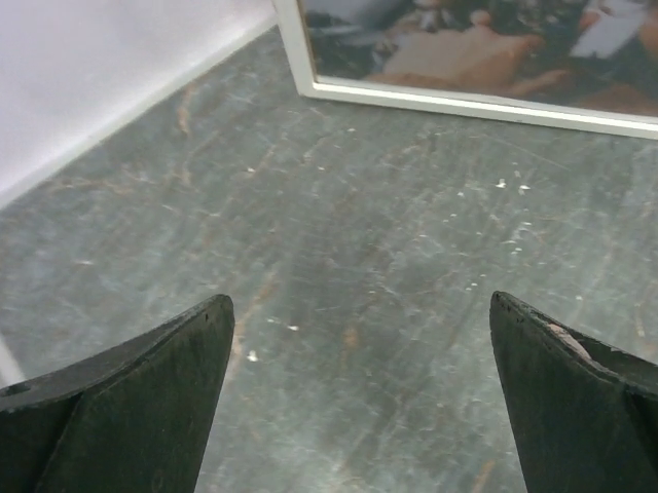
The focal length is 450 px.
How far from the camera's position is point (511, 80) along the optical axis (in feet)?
1.463

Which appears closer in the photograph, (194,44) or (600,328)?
(600,328)

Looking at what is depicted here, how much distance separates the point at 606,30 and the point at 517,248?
212 mm

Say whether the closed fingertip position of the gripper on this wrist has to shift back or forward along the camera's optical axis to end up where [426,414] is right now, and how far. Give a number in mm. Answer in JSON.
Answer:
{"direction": "forward", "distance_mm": 253}

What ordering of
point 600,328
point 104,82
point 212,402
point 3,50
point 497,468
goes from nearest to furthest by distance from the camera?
1. point 212,402
2. point 497,468
3. point 600,328
4. point 3,50
5. point 104,82

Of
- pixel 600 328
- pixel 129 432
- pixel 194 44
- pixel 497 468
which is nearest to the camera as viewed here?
pixel 129 432

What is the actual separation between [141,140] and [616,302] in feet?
1.795

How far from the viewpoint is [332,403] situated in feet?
1.360

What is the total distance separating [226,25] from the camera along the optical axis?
1.858 feet

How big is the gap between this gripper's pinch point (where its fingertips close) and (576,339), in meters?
0.069

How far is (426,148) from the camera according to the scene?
0.493 metres

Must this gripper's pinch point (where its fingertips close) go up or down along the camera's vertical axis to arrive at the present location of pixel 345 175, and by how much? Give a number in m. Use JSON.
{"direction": "up", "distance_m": 0.098}

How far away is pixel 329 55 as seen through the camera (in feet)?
1.503

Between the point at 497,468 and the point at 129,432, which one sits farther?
the point at 497,468

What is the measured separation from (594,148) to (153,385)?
0.520 m

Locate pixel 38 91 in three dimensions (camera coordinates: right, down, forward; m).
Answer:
(-0.302, -0.162, 0.487)

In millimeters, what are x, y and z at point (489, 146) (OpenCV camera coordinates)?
(181, -112, 485)

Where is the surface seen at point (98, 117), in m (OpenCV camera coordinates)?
(-0.271, -0.152, 0.545)

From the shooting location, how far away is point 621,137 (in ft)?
1.548

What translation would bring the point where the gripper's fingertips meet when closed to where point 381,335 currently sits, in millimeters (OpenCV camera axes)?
(42, 68, 281)

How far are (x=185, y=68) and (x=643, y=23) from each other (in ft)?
1.613

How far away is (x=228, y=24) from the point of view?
0.567 metres

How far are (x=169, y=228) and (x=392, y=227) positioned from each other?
0.789 ft

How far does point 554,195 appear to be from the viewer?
457mm

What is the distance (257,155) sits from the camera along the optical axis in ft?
1.685

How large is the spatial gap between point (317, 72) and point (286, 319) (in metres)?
0.272

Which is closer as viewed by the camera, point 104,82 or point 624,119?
point 624,119
